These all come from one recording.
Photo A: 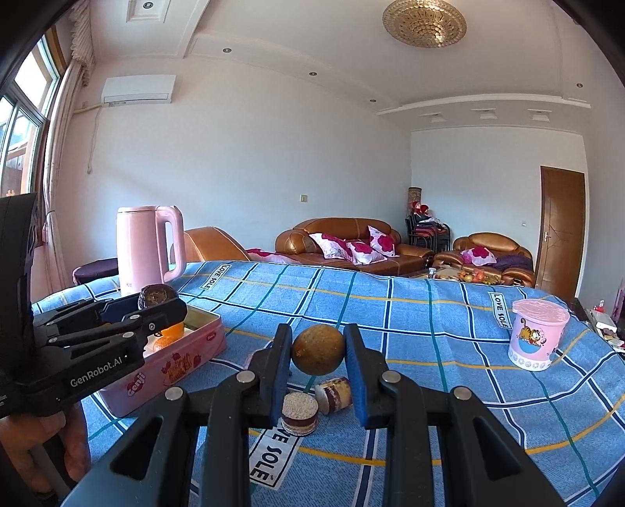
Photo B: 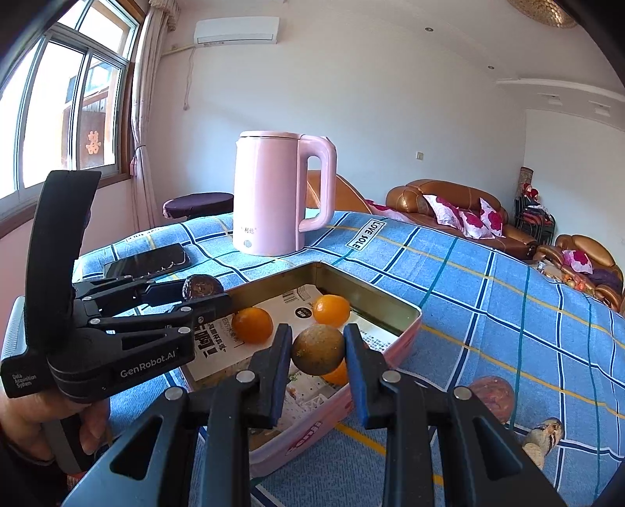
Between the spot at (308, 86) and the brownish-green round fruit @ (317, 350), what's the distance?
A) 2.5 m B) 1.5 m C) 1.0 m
A)
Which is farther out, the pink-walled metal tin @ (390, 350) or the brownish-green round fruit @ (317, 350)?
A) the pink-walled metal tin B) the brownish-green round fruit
A)
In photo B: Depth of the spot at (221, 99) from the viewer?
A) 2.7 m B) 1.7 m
B)
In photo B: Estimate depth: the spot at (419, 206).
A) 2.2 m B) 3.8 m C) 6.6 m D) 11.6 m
A)
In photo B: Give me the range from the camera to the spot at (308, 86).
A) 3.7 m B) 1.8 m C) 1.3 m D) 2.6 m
B)
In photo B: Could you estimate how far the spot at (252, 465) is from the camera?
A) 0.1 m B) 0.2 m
A)
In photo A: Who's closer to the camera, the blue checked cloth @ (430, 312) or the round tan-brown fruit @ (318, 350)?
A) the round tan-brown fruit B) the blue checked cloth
A)
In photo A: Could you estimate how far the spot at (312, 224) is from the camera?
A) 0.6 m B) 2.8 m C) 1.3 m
B)
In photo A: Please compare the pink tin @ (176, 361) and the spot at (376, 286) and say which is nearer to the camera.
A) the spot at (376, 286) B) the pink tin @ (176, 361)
B)
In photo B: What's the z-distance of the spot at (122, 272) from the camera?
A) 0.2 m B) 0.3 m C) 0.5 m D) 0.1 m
B)
